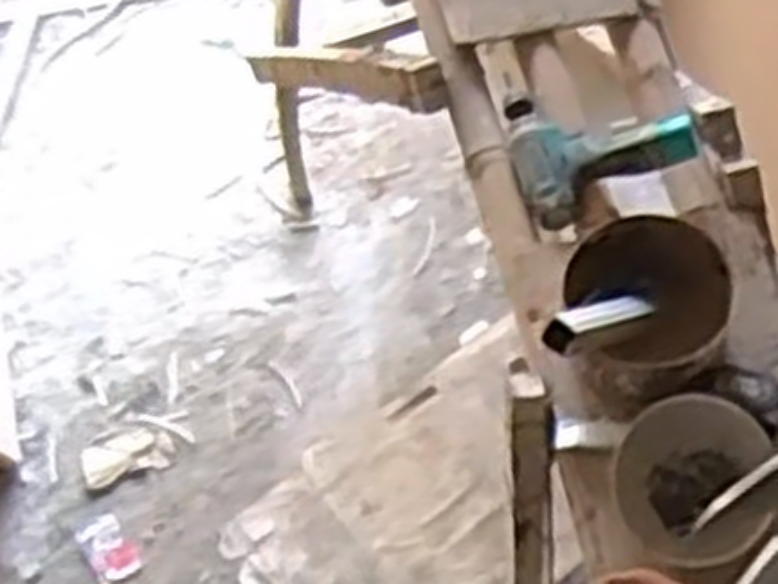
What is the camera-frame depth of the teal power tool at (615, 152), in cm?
158.2
